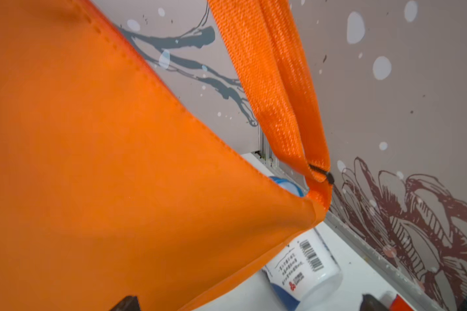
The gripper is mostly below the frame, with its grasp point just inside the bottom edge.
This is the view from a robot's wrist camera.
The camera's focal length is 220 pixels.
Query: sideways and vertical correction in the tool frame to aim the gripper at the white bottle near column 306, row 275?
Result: Right 5.0 centimetres and down 6.7 centimetres
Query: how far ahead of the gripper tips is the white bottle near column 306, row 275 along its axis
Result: Around 7.6 centimetres
